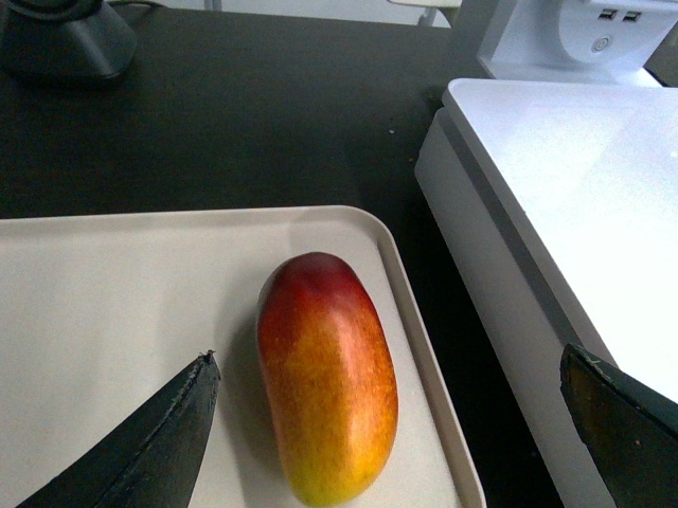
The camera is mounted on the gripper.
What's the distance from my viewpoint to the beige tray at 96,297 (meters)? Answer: 0.237 m
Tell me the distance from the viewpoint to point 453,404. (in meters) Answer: 0.231 m
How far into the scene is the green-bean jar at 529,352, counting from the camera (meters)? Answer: Green-bean jar not found
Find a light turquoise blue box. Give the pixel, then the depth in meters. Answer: Not visible
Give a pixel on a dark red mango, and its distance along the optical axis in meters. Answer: 326,377, 0.170 m
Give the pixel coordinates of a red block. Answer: Not in the image
